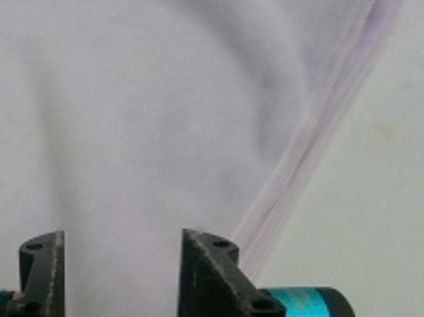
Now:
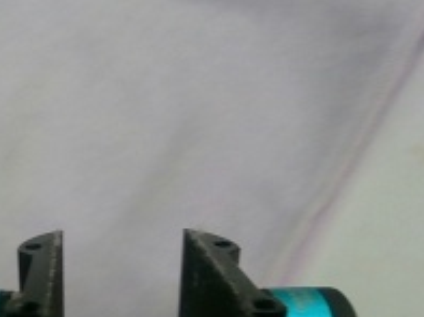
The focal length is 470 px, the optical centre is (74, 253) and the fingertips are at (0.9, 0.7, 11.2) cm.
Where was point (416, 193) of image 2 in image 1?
[378, 166]
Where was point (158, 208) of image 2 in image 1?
[146, 204]
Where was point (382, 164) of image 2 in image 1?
[347, 142]
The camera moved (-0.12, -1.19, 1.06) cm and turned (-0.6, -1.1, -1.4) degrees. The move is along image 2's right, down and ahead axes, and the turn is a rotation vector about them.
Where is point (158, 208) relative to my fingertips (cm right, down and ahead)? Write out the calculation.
In image 1: (146, 204)
Lens distortion: small
Corrected for the turn = (146, 204) rotated by (0.6, 1.1, 1.4) degrees = (157, 201)
Disparity in y = 201 − 208 = -7 px, too small to triangulate
Estimated depth ≈ 17.8 cm
Right of the camera = (x − centre x) × depth / focal length = (158 − 74) × 17.8 / 470 = 3.2 cm
Down from the camera = (y − centre y) × depth / focal length = (208 − 253) × 17.8 / 470 = -1.7 cm
Offset = (right, down, depth) − fingertips = (3.2, -1.7, 17.8) − (0.9, 0.7, 11.2) = (2.3, -2.4, 6.6) cm
Between the fingers? no
